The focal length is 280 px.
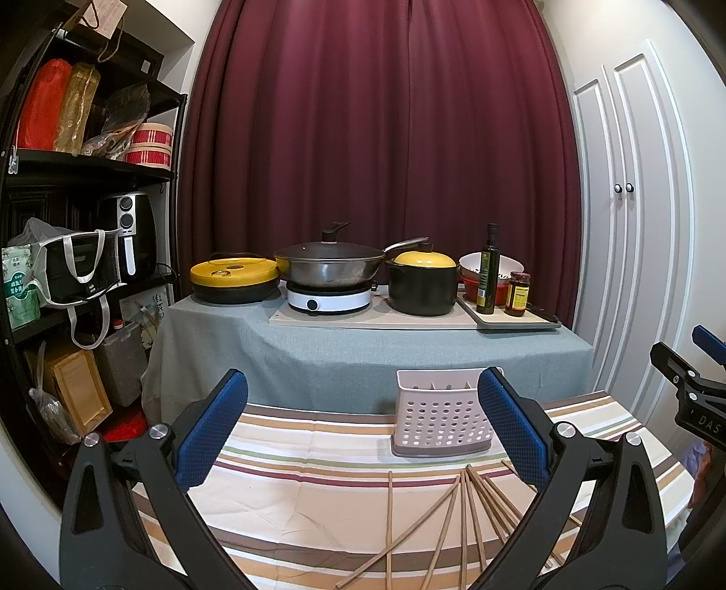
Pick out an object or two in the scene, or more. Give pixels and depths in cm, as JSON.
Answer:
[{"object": "striped counter", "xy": [317, 459], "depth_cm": 41.2}, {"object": "chopsticks", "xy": [472, 513], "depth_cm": 28.7}, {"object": "jar", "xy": [518, 294], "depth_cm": 74.0}, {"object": "grey cloth", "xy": [363, 349], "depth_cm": 67.1}, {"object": "wok", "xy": [333, 266], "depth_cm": 70.9}, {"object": "oil bottle", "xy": [489, 272], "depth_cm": 75.1}]

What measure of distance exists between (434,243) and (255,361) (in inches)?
31.97

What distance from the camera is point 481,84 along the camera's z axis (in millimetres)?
903

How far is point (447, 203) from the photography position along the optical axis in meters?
1.062

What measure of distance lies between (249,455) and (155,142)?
101.1 centimetres

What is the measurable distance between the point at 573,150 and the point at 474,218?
57.5cm

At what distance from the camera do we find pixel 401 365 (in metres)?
0.647

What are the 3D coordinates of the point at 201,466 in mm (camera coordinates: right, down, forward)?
(-53, 57, 68)

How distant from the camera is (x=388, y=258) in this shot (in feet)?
3.054

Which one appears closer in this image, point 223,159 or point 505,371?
point 505,371

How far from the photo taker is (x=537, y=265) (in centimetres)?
105.2

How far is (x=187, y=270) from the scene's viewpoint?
3.384 ft

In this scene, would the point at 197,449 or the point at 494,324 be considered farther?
the point at 494,324

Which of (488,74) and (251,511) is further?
(488,74)

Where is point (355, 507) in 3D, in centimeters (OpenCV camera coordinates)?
(-1.0, 30.6, 31.5)

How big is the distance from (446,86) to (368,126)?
39.2 centimetres

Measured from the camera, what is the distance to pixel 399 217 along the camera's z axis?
44.01 inches

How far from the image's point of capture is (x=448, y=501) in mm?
318
